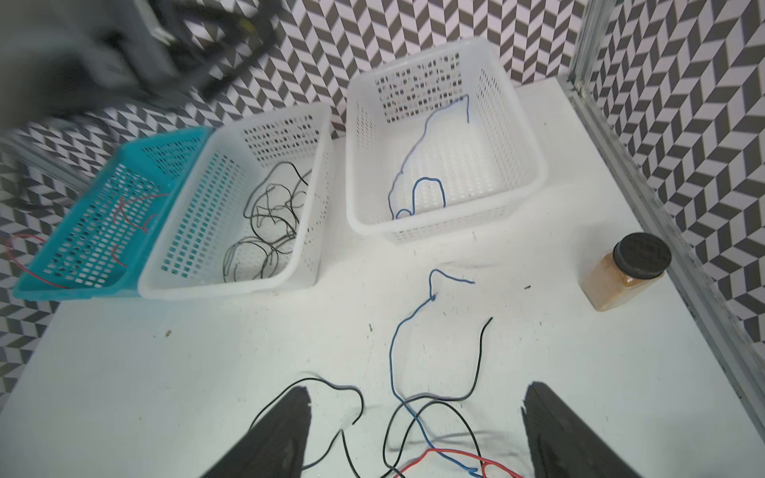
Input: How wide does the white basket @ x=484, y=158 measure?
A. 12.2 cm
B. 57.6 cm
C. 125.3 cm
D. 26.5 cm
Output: D.
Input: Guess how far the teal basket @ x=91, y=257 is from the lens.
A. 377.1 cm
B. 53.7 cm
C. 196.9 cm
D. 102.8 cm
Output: B.
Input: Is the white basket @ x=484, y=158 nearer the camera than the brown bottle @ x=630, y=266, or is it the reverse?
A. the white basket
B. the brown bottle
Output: B.
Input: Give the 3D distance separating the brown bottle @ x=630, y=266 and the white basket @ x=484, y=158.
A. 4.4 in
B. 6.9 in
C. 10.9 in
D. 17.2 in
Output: C.
